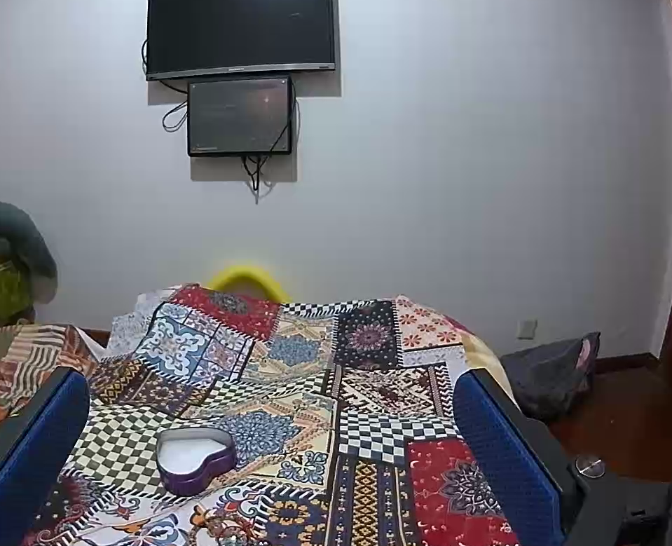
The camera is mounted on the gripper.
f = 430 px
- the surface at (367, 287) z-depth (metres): 1.74
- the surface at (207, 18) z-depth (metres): 1.39
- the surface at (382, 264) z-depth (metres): 1.72
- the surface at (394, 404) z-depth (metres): 0.70
